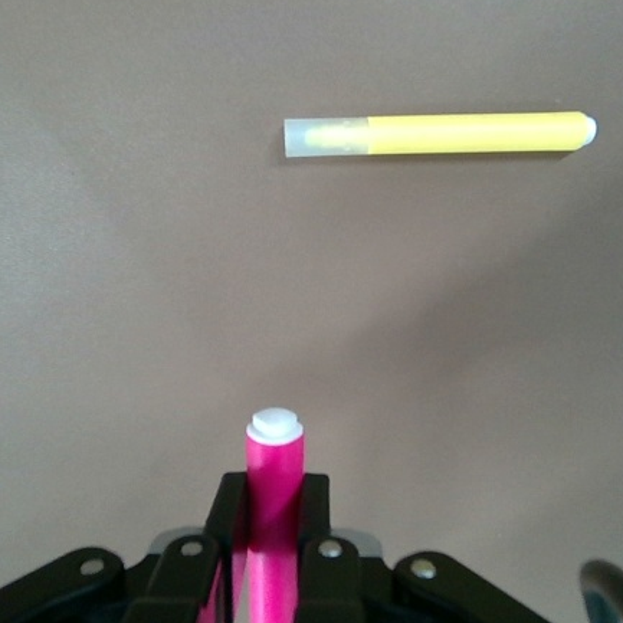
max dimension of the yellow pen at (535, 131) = 13.3 centimeters
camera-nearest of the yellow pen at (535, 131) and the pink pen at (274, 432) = the pink pen
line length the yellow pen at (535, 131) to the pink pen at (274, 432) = 17.7 centimeters
